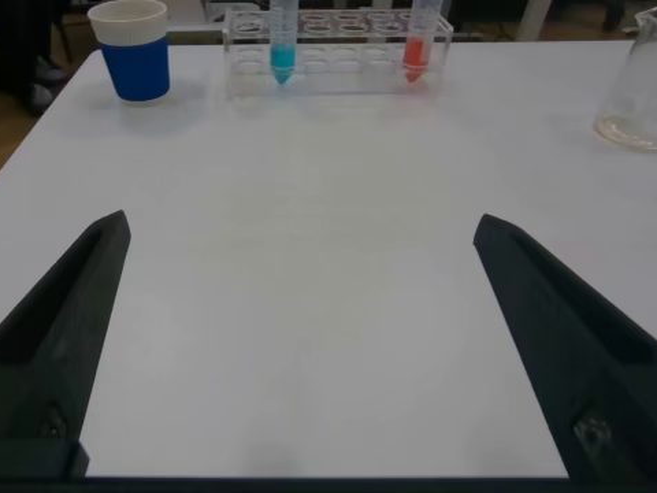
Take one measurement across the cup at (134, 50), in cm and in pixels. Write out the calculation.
Real size ≈ 6.3 cm
Endpoints: (103, 52), (167, 49)
Apparent size = √((167 - 103)² + (52 - 49)²) = 64 px
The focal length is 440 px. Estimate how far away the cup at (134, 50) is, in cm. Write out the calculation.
Distance from the camera = focal length × real size / apparent size = 440 × 6.3 / 64 = 43.3 cm
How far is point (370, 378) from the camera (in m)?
0.245
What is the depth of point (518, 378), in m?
0.244
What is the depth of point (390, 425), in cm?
22.6
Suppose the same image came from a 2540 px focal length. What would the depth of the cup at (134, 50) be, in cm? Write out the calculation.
Distance from the camera = focal length × real size / apparent size = 2540 × 6.3 / 64 = 250.0 cm
